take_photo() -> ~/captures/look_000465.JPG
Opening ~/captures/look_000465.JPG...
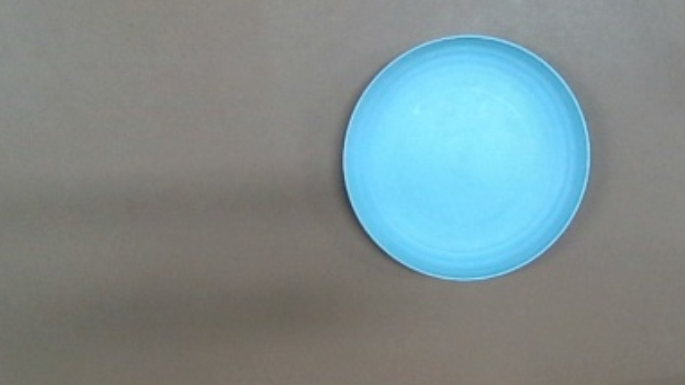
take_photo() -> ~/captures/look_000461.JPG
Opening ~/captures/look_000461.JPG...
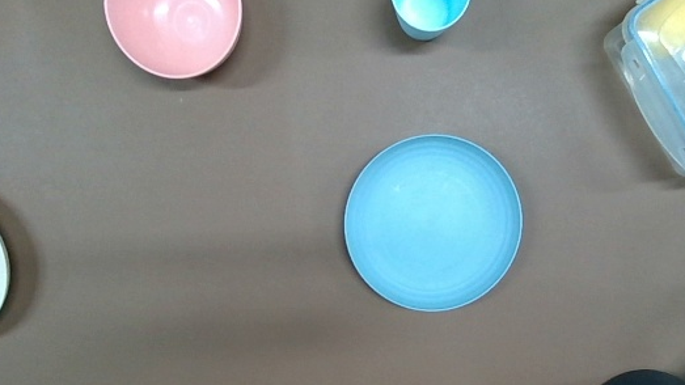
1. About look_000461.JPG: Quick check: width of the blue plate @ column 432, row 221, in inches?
About 8.0 inches
